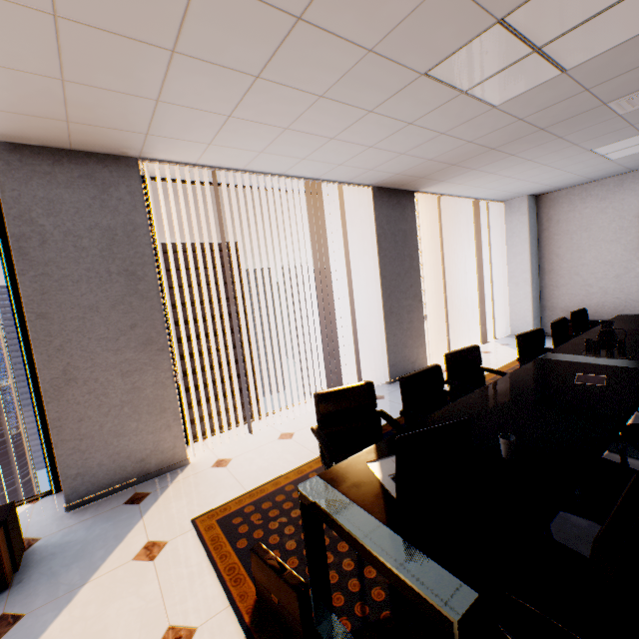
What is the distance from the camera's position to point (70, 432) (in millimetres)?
2705

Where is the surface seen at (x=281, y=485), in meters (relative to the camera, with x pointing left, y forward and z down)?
(0.33, 2.71, 1.41)

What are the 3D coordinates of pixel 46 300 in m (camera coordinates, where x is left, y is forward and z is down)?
(2.22, 2.60, -0.16)

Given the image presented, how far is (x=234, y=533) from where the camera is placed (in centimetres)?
223

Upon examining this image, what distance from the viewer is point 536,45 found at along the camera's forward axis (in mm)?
2020

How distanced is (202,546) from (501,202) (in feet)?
25.7

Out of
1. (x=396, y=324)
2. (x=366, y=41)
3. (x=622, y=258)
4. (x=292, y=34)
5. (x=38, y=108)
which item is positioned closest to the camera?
(x=292, y=34)

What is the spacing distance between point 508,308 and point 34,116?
26.4 ft

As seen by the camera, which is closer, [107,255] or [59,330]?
[59,330]

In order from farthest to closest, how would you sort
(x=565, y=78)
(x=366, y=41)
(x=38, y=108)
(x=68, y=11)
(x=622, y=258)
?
(x=622, y=258) > (x=565, y=78) > (x=38, y=108) > (x=366, y=41) > (x=68, y=11)

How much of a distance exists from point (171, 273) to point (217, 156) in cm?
5829

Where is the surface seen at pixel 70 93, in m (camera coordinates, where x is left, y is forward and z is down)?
(1.54, 1.98, -1.40)

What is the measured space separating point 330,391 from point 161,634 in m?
1.57

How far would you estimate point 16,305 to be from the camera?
281 cm

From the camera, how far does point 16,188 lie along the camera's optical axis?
8.13 ft

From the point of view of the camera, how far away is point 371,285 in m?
4.96

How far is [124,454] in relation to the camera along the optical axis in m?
2.94

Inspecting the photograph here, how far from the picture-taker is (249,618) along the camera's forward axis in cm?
164

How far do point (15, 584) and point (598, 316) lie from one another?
8.69 meters

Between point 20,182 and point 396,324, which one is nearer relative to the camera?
point 20,182

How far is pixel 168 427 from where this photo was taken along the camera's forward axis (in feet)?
10.3

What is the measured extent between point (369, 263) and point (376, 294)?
490mm
